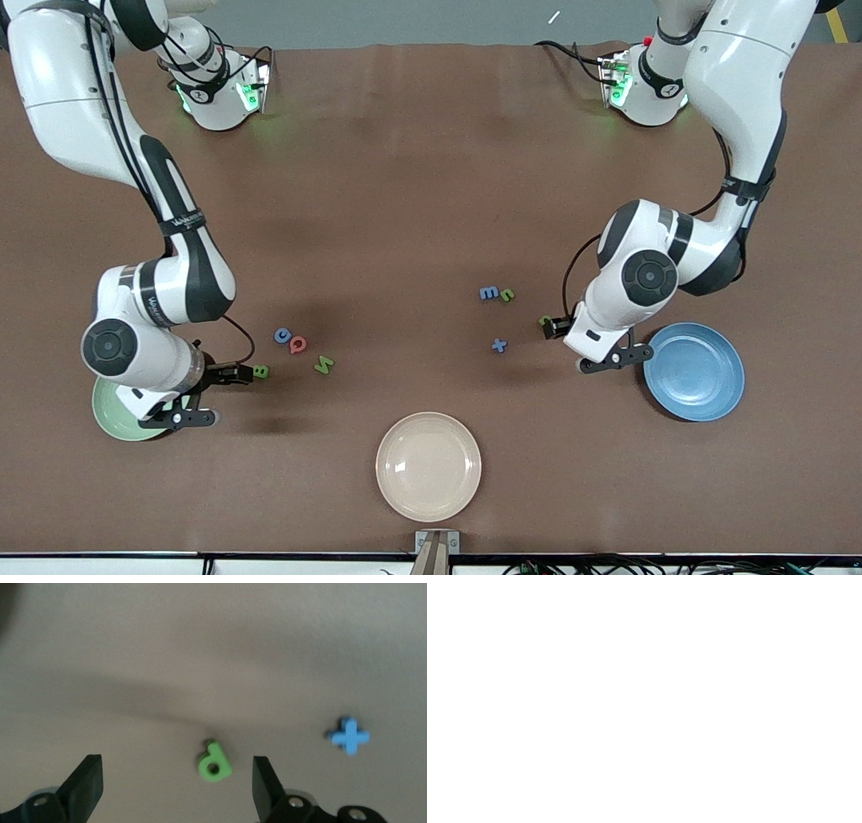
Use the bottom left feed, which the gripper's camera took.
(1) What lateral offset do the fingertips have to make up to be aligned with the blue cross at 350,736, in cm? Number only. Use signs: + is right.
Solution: 13.2
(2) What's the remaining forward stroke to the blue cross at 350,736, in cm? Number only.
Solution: 6.8
